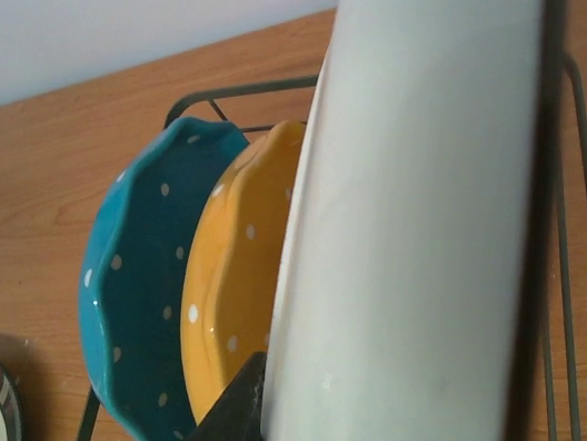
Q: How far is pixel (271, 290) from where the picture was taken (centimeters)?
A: approximately 17.0 centimeters
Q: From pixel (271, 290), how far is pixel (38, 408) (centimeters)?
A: approximately 35.8 centimeters
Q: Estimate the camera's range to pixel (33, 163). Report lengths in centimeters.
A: approximately 55.4 centimeters
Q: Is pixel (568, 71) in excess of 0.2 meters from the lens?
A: yes
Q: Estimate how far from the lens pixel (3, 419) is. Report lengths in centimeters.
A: approximately 38.9 centimeters
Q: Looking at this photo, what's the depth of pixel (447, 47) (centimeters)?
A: approximately 6.2 centimeters
